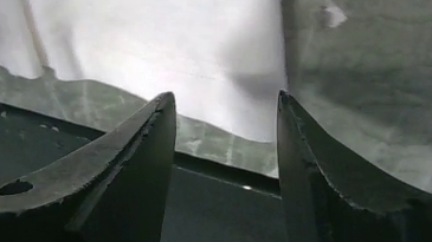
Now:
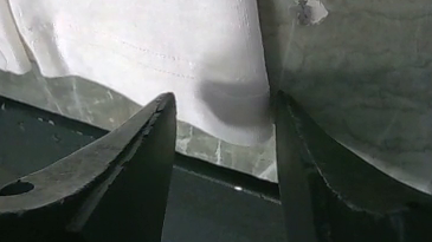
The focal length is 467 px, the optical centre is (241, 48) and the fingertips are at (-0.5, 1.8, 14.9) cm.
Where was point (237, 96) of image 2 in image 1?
[257, 96]
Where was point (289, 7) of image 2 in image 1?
[310, 13]
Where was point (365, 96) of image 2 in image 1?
[376, 93]
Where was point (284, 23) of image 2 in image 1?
[304, 27]
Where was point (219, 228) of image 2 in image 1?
[224, 229]
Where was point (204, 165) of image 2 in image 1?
[212, 166]
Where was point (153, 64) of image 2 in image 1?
[174, 66]
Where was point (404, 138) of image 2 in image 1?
[410, 132]
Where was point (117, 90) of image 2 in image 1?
[133, 92]
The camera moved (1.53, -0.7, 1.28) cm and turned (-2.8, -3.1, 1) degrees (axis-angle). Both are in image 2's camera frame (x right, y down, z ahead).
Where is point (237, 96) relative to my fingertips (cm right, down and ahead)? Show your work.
Same point in image 1: (257, 96)
Lens distortion: small
Without the rotation = (257, 96) rotated by (2.8, 3.1, -1) degrees = (283, 73)
Disparity in x = 283 − 237 = 46 px
Pixels from centre = 283 − 241 = 42 px
Depth = (focal length × move right − pixels from centre × move ahead) ÷ disparity = (467 × 1.53 − 42 × 1.28) ÷ 46 = (714.51 − 53.76) ÷ 46 = 660.75 ÷ 46 = 14.4 cm
Right of the camera = (x − centre x) × depth ÷ focal length = (237 − 241) × 14.4 ÷ 467 = -0.1 cm
Down from the camera = (y − centre y) × depth ÷ focal length = (96 − 48) × 14.4 ÷ 467 = 1.5 cm
From the fingertips = (right, down, depth) − fingertips = (-0.1, 1.5, 14.4) − (-0.5, 1.8, 14.9) = (0.4, -0.3, -0.5) cm
Between the fingers? yes
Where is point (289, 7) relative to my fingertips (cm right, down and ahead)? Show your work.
Same point in image 1: (310, 13)
Lens distortion: small
Without the rotation = (310, 13) rotated by (2.8, 3.1, -1) degrees = (336, -12)
Disparity in x = 336 − 289 = 47 px
Pixels from centre = 336 − 241 = 95 px
Depth = (focal length × move right − pixels from centre × move ahead) ÷ disparity = (467 × 1.53 − 95 × 1.28) ÷ 47 = (714.51 − 121.6) ÷ 47 = 592.91 ÷ 47 = 12.6 cm
Right of the camera = (x − centre x) × depth ÷ focal length = (289 − 241) × 12.6 ÷ 467 = 1.3 cm
Down from the camera = (y − centre y) × depth ÷ focal length = (7 − 48) × 12.6 ÷ 467 = -1.1 cm
From the fingertips = (right, down, depth) − fingertips = (1.3, -1.1, 12.6) − (-0.5, 1.8, 14.9) = (1.8, -2.9, -2.3) cm
Between the fingers? no
